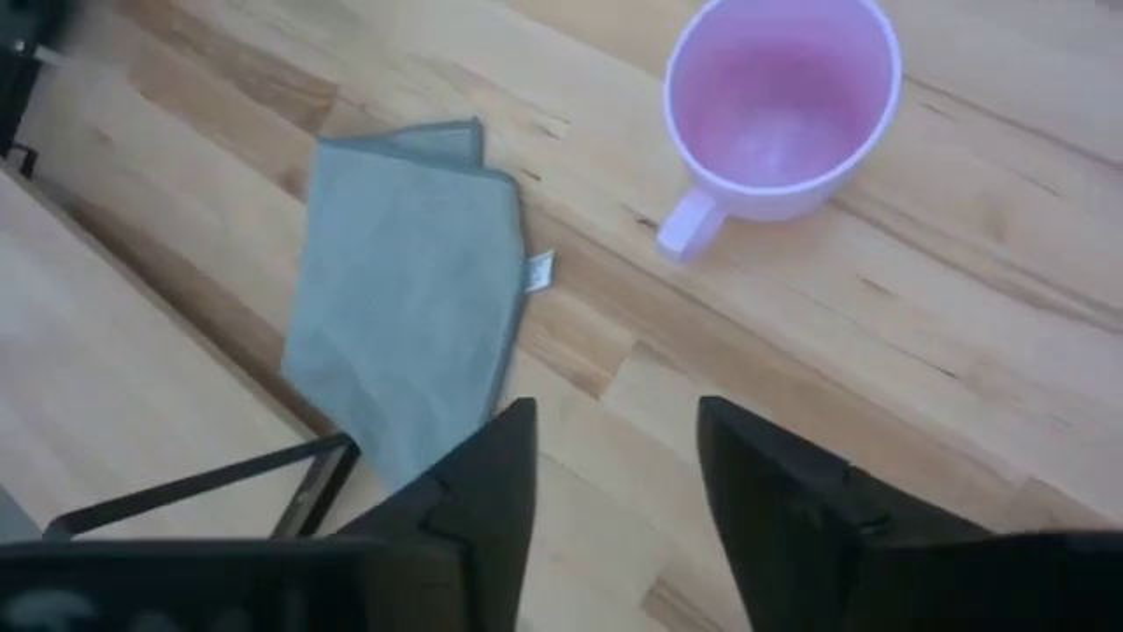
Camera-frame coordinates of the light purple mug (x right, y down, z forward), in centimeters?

11.2, -11.6, 29.0

